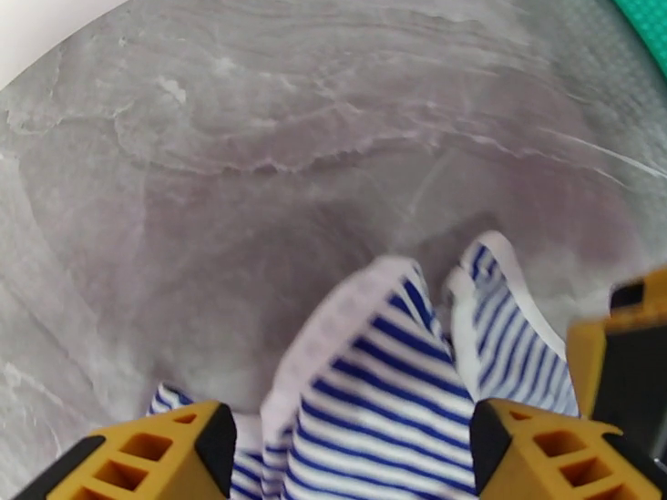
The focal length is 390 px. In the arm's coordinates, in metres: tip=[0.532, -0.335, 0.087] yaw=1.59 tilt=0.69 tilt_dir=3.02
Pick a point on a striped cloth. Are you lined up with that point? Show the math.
Striped cloth: pixel (368, 408)
Going straight down, the gripper lands at: (350, 393)
Offset right in the image ~ 0.007 m
Offset up in the image ~ -0.006 m
Image right, in the arm's axes = (cos(yaw), sin(yaw)) = (cos(1.59), sin(1.59)) = (-0.019, 1.000)
Image up, in the arm's axes = (-sin(yaw), cos(yaw)) = (-1.000, -0.019)
Move = offset right * image right + offset up * image up = 0.007 * (-0.019, 1.000) + (-0.006) * (-1.000, -0.019) = (0.006, 0.007) m
Target = tip + move = (0.532, -0.335) + (0.006, 0.007) = (0.538, -0.328) m
Distance to move = sqrt(0.006**2 + 0.007**2) = 0.009 m
Lined up (within 0.02 m)? 0.009 < 0.02, so yes
